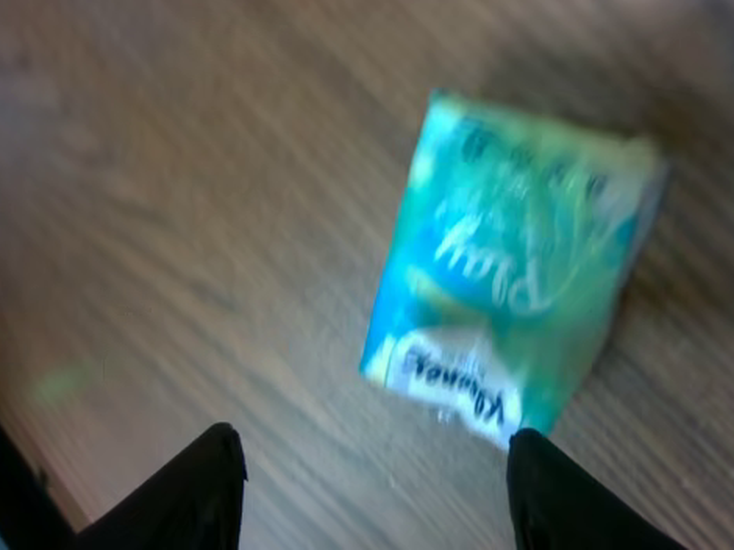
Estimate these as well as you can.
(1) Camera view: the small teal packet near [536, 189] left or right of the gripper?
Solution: right
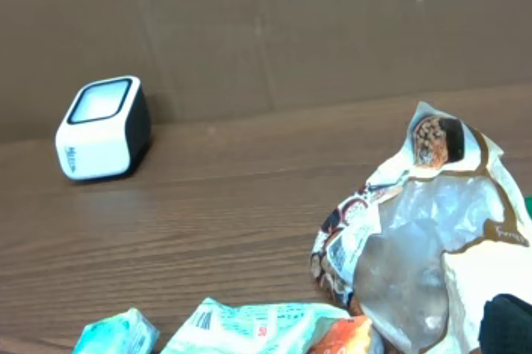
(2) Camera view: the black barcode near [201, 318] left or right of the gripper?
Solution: left
